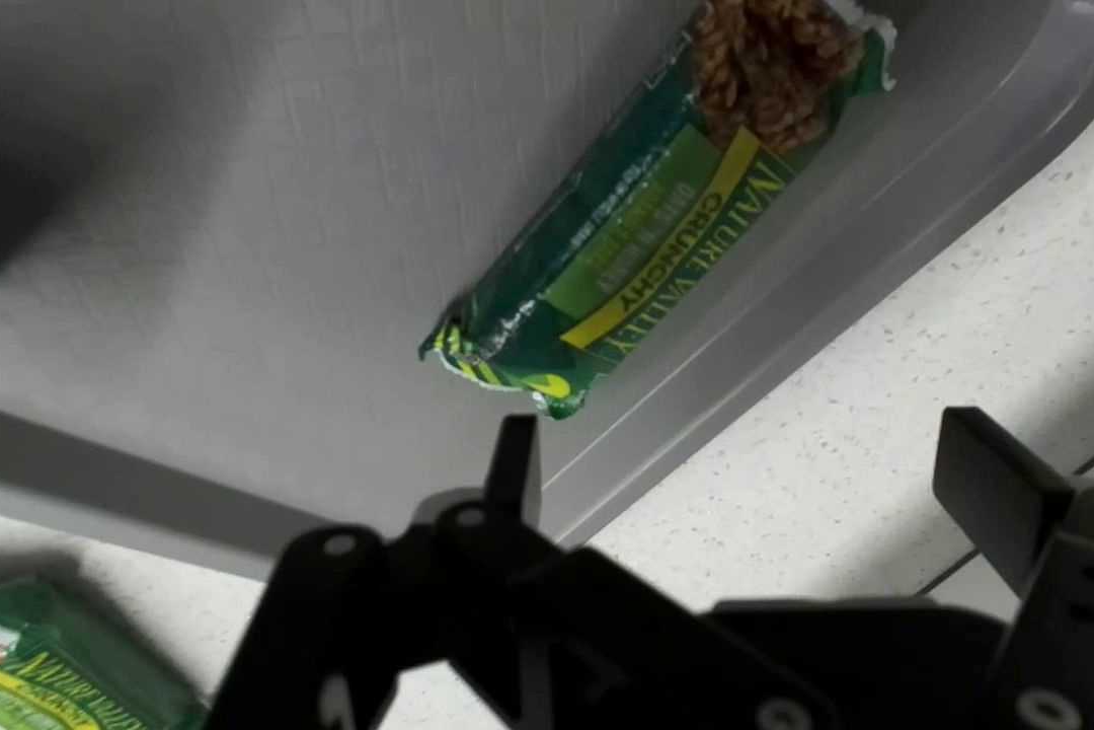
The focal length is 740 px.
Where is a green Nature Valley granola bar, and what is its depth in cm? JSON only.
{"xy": [725, 123], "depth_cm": 16.1}
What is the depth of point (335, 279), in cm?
19.1
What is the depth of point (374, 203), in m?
0.180
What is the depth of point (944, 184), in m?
0.207
